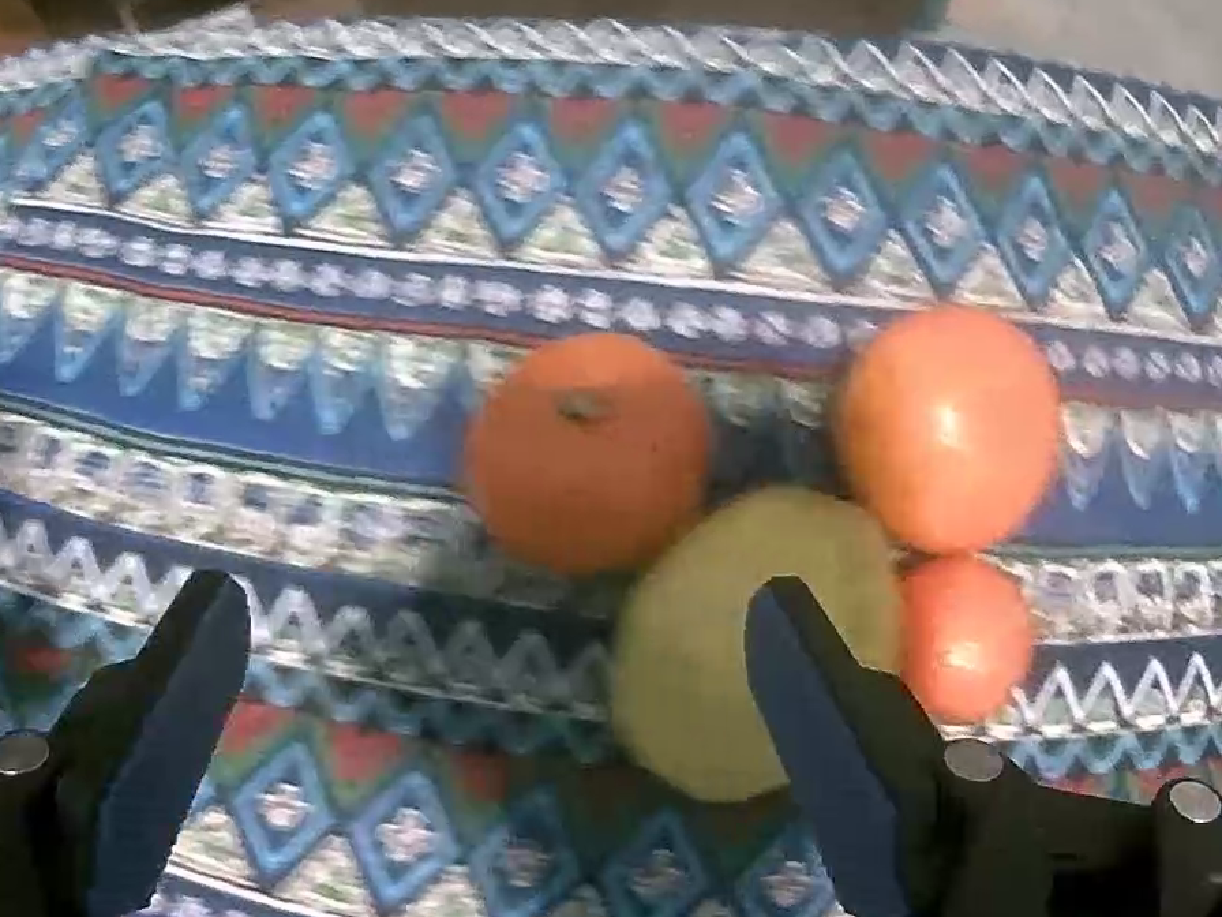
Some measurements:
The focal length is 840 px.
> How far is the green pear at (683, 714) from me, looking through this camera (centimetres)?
17.4 cm.
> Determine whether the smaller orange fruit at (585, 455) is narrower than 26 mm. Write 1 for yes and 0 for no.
0
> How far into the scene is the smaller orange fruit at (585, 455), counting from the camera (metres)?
0.193 m.
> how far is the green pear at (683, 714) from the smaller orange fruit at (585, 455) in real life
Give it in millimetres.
64 mm.
